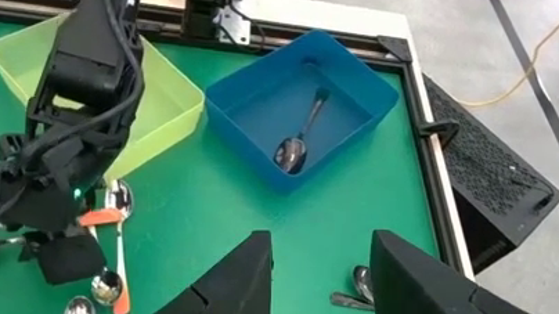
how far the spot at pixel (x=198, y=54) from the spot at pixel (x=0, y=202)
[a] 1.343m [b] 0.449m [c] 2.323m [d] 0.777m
[b]
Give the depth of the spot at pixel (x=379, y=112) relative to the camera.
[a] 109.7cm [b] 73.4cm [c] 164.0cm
[b]
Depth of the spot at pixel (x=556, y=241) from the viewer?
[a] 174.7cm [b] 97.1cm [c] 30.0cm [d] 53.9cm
[a]
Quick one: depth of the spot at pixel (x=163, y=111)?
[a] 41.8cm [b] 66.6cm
[b]
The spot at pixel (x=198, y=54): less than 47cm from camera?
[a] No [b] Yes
[a]
